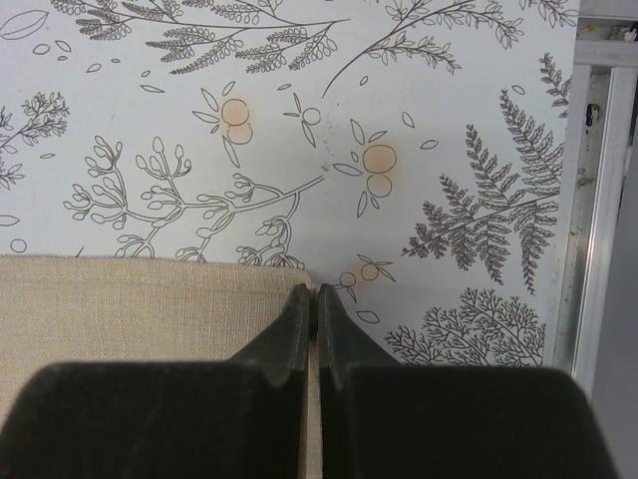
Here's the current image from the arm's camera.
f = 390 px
### Tell me how far into the scene the surface at (349, 270) sits, measured from the camera.
15.2 cm

### Tell me how far into the scene the napkin at pixel (140, 300) sits, measured from the camera.
15.4 cm

### Tell me how far into the scene the surface at (617, 432) sits, measured from the camera.
17.3 cm

### Tell me how far into the scene the metal frame rail at pixel (593, 200) sits, measured from the camera.
16.7 cm

### Tell me how far into the scene the surface at (618, 302) sits, measured from the camera.
17.3 cm

### Tell me how far into the scene the surface at (226, 253) sits, measured from the camera.
15.3 cm

